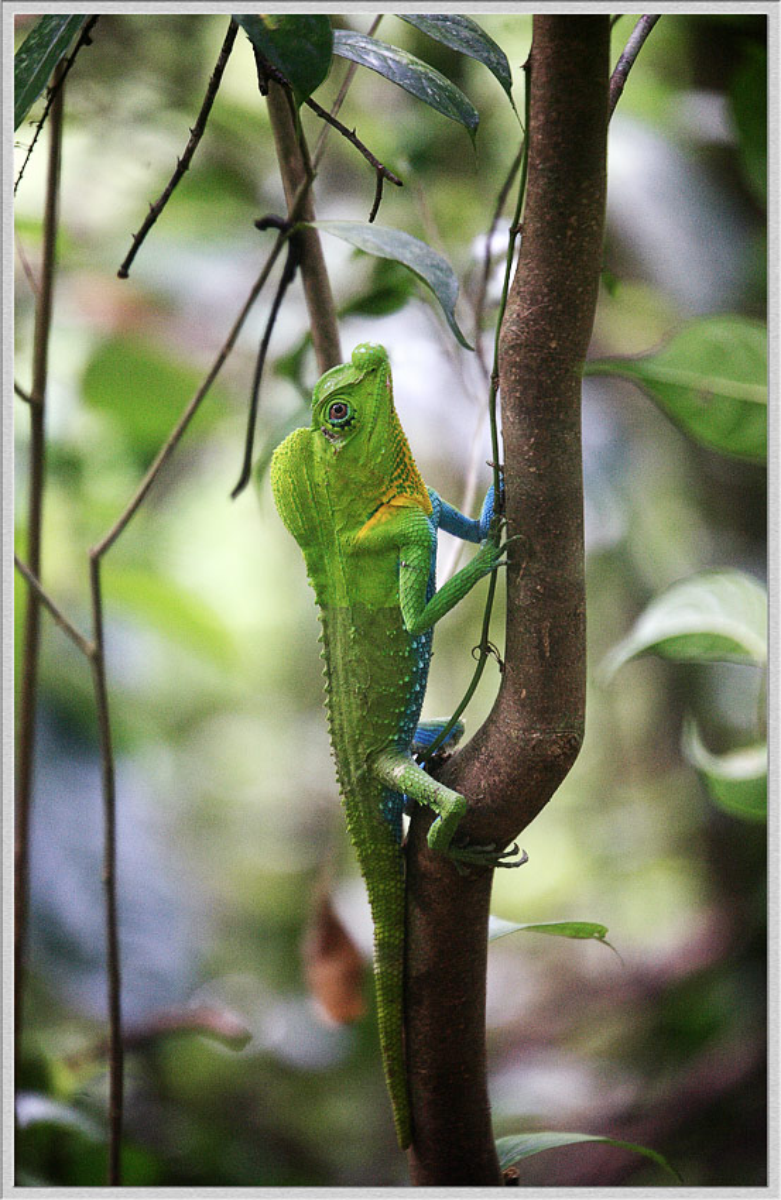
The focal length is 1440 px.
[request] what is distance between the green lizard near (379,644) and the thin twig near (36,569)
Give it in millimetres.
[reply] 191
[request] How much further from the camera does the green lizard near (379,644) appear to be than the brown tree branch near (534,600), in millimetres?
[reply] 68
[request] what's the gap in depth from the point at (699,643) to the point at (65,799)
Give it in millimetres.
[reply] 170
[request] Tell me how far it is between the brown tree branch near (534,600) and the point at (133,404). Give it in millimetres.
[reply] 472
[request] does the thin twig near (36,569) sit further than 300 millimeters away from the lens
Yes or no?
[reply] Yes.
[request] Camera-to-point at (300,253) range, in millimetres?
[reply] 550
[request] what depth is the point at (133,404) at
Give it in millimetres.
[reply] 863
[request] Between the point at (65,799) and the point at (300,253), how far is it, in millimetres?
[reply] 387
